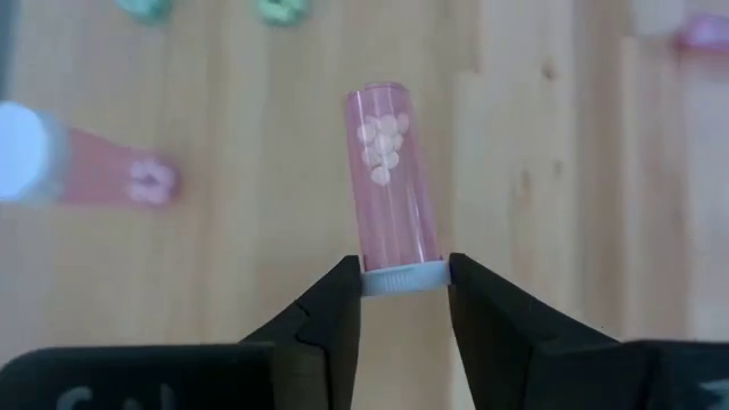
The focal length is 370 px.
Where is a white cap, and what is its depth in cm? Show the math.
Location: (29, 155)
Edge pixels: (29, 109), (29, 198)
Apparent span = 198 - 109 = 89 px
True span ~ 2.3 cm
Distance = focal length * true span / apparent span = 370 * 2.3 / 89 = 9.6 cm
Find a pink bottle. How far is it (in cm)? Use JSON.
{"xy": [406, 267], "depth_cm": 9.3}
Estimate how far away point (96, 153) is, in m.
0.113
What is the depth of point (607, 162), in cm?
28.1
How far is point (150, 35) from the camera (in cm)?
16.0
